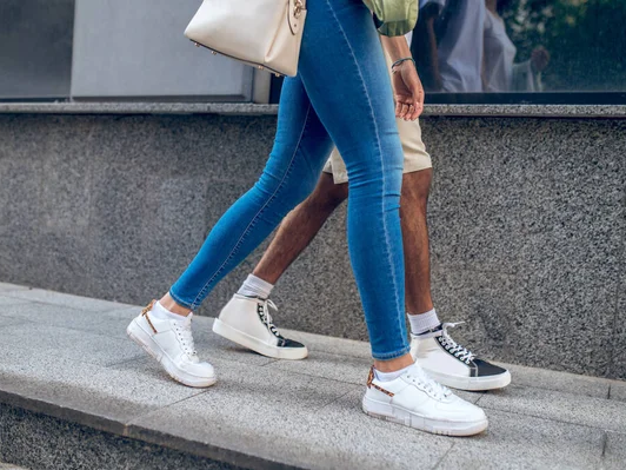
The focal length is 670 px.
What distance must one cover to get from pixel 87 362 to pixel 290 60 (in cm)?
130

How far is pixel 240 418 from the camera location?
5.99 feet

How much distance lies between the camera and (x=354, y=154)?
6.23ft

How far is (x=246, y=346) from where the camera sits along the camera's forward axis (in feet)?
8.92

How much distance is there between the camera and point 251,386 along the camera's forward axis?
86.0 inches

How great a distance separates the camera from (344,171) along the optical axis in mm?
2664

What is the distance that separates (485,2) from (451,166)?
34.4 inches

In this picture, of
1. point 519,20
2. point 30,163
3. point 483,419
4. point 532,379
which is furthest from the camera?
point 30,163

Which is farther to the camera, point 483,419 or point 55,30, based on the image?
point 55,30

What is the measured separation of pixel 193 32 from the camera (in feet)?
5.94

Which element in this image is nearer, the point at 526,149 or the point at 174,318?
the point at 174,318

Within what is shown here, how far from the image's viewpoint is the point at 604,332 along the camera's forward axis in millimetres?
2808

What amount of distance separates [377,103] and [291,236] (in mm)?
996

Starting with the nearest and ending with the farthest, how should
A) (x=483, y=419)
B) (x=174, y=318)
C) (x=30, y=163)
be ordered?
(x=483, y=419), (x=174, y=318), (x=30, y=163)

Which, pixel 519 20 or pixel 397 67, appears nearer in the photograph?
pixel 397 67

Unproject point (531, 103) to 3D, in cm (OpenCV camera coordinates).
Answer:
(103, -62, 316)

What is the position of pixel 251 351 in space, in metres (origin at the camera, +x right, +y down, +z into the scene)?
(-0.26, 0.49, 2.79)

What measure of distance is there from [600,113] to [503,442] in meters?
1.61

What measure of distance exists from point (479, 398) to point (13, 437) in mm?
1502

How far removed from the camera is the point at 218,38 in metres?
1.78

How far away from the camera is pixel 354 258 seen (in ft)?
6.22

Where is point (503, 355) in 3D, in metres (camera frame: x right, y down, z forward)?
(0.84, 0.53, 2.97)

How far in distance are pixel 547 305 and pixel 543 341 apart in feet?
0.51
